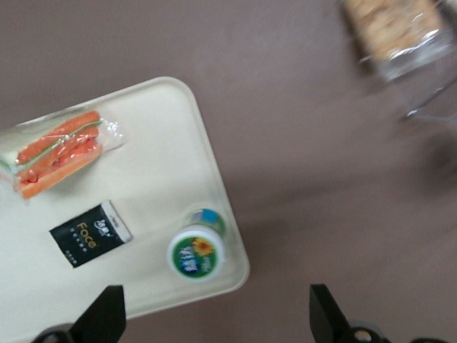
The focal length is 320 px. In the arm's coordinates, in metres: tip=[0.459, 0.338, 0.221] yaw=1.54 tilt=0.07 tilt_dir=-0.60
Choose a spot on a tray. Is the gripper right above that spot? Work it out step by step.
Tray: pixel (23, 294)
Where the gripper would land: (240, 188)
Offset right in the picture ~ -0.287 m
Offset up in the picture ~ -0.138 m
Picture right, in the arm's axes = (cos(yaw), sin(yaw)) = (cos(1.54), sin(1.54)) = (0.031, 1.000)
Picture up, in the arm's axes = (-sin(yaw), cos(yaw)) = (-1.000, 0.031)
Move = offset right * picture right + offset up * picture up = -0.287 * (0.031, 1.000) + (-0.138) * (-1.000, 0.031) = (0.129, -0.291) m
Target = tip + move = (0.459, 0.338) + (0.129, -0.291) = (0.588, 0.047) m
Length of the move = sqrt(0.129**2 + (-0.291)**2) = 0.318 m
Lined up (within 0.02 m)? 0.318 >= 0.02, so no
